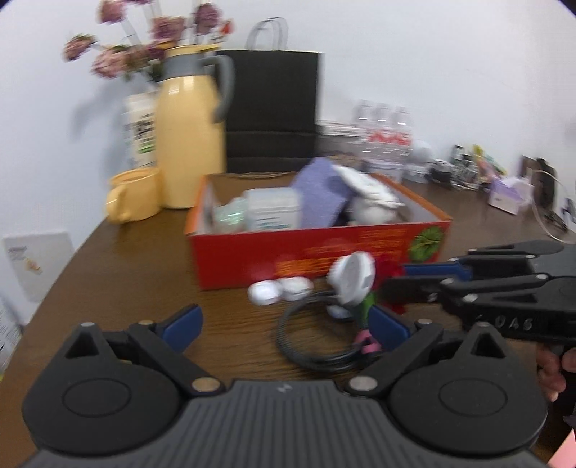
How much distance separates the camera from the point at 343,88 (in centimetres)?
66.3

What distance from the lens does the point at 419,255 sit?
0.329m

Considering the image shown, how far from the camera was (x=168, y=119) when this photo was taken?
0.409 meters

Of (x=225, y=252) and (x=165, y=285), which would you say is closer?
(x=225, y=252)

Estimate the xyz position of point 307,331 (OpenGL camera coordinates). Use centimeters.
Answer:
(2.0, -8.5, -24.4)

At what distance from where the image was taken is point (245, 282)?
0.950 feet

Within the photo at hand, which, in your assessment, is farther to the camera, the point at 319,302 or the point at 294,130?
the point at 294,130

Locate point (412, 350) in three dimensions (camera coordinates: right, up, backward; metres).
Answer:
(0.040, -0.035, -0.074)

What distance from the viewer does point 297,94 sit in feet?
1.817

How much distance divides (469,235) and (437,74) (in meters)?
0.594

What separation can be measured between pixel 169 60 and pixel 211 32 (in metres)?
0.119

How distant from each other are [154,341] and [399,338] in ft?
0.314

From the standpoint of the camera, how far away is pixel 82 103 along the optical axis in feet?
1.770

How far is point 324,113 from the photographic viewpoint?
69.5 centimetres

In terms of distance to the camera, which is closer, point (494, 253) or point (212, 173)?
point (494, 253)

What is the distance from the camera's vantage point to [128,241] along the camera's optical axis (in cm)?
37.7

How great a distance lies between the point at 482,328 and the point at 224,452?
9.5 cm
